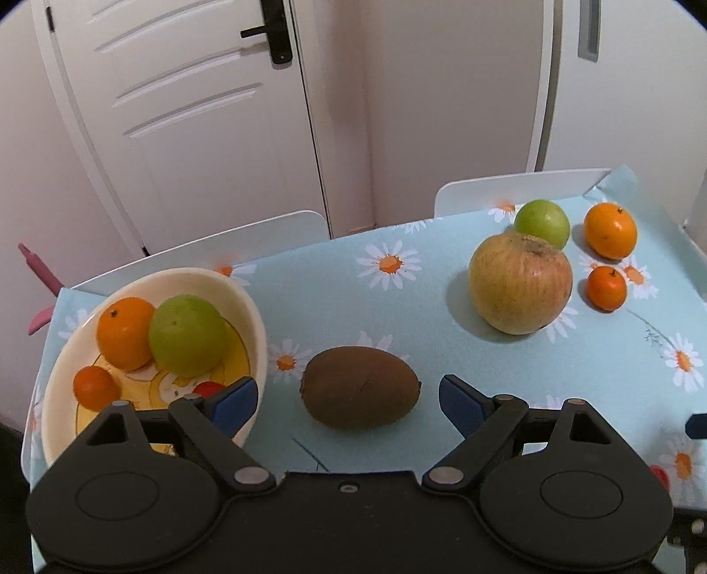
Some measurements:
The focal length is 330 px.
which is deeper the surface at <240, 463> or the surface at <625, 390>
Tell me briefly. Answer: That would be the surface at <625, 390>.
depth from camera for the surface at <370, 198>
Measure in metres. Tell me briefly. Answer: It's 1.262 m away.
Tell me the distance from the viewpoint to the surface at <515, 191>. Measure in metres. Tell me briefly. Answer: 0.296 m.
